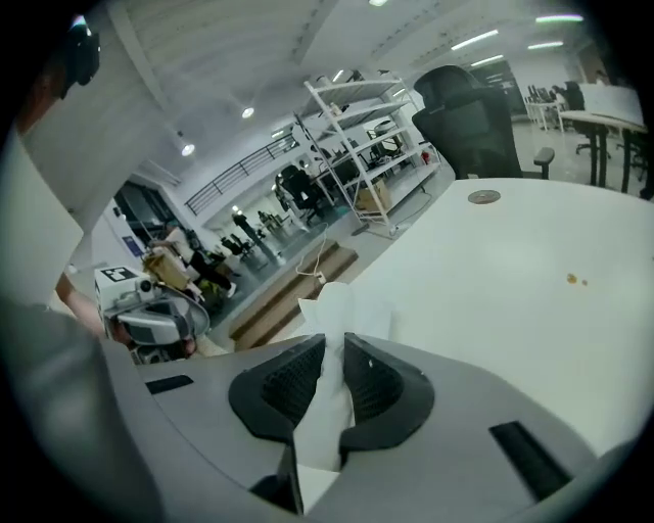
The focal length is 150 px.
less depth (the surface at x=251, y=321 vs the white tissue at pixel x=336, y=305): the white tissue at pixel x=336, y=305
